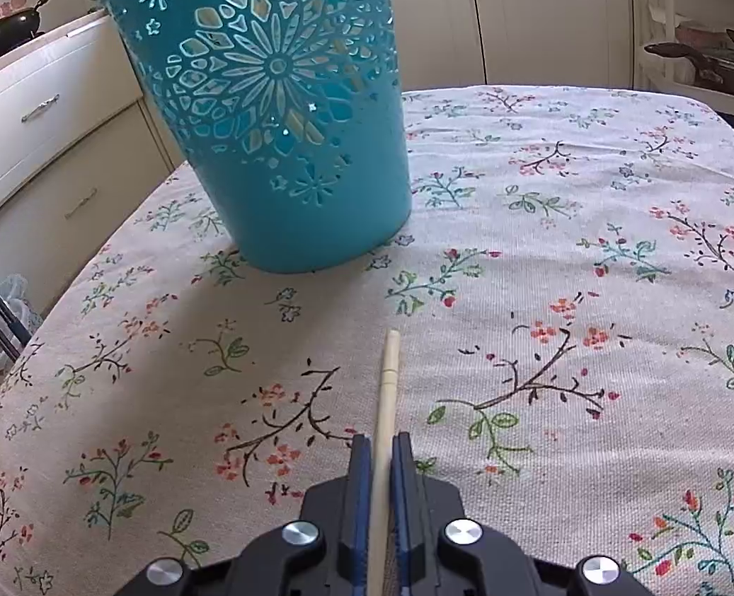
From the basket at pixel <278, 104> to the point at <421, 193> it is eleven centimetres.
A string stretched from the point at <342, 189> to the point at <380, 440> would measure eleven centimetres.
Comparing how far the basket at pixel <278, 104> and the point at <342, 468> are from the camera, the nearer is the point at <342, 468>.
